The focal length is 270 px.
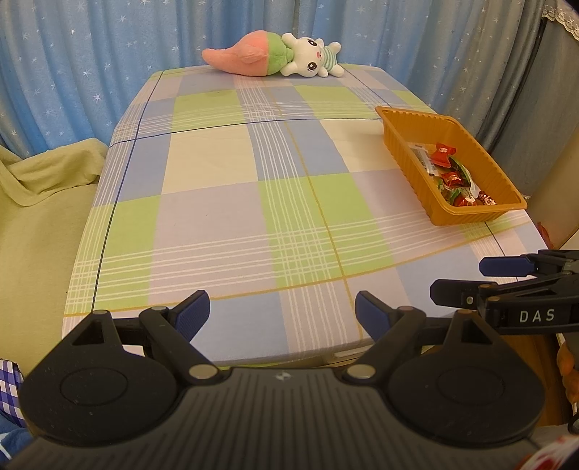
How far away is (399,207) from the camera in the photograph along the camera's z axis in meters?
0.381

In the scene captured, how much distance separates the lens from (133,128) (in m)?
0.481

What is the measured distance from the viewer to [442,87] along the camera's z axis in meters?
1.023

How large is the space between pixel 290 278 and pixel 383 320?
0.202 m

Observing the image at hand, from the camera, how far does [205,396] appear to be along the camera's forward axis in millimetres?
51

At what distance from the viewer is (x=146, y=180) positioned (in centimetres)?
38.7

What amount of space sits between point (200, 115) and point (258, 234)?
0.336 meters

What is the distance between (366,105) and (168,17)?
0.680m

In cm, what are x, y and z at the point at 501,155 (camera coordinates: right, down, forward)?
(120.6, -40.7, 108.5)

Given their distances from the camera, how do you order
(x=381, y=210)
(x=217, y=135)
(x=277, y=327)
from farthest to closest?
(x=217, y=135) → (x=381, y=210) → (x=277, y=327)

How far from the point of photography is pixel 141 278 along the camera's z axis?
0.937 ft

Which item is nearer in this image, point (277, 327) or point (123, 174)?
point (277, 327)

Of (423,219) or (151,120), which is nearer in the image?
(423,219)

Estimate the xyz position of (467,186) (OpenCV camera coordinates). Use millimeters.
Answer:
(331, -77, 398)

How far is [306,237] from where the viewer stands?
0.337m

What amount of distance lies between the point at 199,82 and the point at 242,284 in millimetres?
594

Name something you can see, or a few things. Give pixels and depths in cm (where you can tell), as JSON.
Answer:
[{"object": "green cloth-covered seat", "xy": [39, 224]}, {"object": "snacks", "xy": [452, 173], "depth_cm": 41.4}]

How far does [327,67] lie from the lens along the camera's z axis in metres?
0.673
